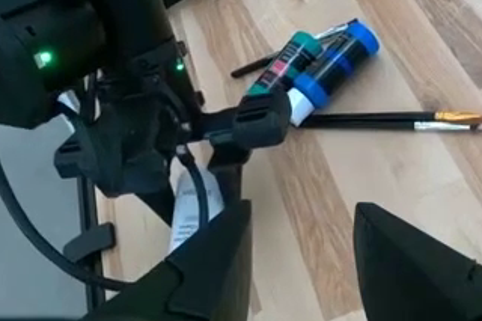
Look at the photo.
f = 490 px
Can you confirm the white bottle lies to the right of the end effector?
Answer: No.
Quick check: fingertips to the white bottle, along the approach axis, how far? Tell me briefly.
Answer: About 248 mm, forward only.
